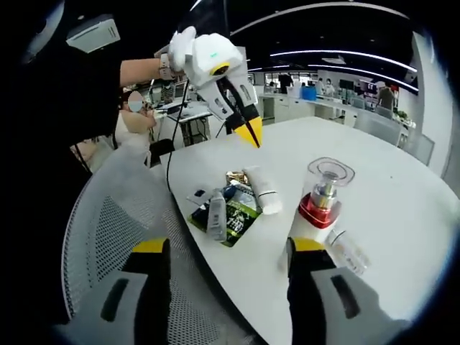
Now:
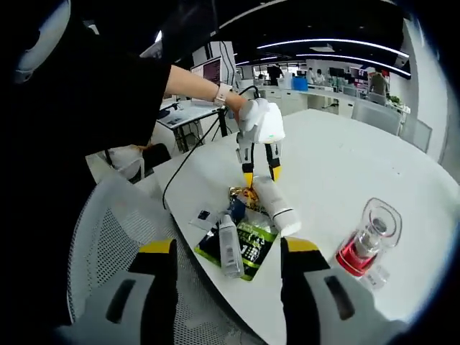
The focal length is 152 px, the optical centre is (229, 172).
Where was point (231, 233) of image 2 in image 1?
[219, 204]
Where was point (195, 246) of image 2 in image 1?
[188, 216]
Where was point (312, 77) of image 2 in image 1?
[322, 88]
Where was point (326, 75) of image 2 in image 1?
[337, 87]
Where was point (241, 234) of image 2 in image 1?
[229, 209]
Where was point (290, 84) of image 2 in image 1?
[299, 93]
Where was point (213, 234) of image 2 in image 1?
[205, 208]
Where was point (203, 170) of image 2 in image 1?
[204, 159]
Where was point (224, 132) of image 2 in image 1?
[229, 131]
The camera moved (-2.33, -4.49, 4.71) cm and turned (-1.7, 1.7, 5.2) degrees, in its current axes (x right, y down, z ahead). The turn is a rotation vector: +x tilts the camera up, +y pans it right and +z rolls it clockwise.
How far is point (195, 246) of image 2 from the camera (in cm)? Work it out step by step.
In image 1: (188, 216)
Lens distortion: too large to triangulate
Depth by eye: about 24.6 cm
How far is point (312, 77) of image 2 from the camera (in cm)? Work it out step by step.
In image 1: (322, 88)
Lens distortion: too large to triangulate
Depth by eye: about 415.1 cm
